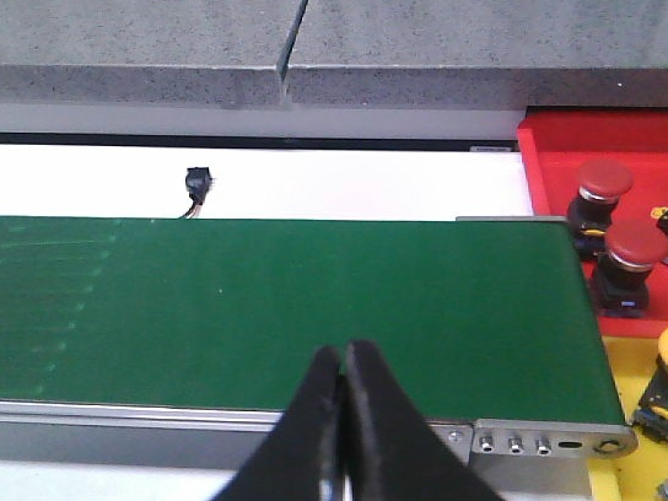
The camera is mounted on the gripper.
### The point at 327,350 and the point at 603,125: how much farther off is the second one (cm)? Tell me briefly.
Just about 43.9 centimeters.

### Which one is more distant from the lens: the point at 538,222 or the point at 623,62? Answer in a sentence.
The point at 623,62 is farther.

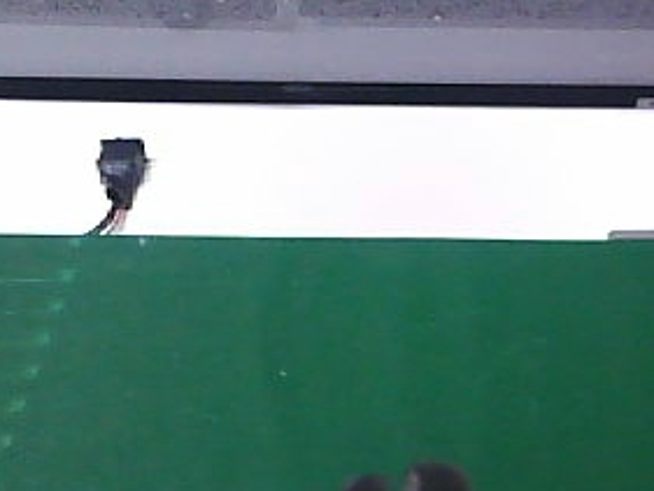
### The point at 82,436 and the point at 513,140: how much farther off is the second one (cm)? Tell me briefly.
Just about 19.9 centimeters.

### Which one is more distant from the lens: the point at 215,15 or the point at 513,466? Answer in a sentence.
The point at 215,15 is farther.

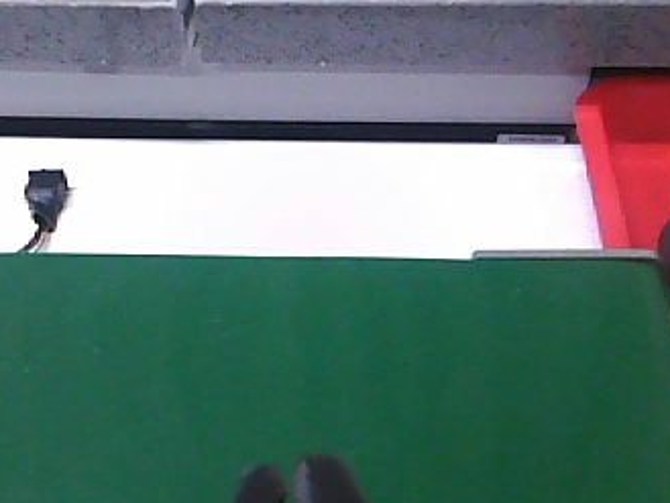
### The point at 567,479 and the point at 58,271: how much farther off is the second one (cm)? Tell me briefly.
Just about 7.6 centimeters.

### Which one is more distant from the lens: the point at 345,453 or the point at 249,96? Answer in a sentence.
The point at 249,96 is farther.

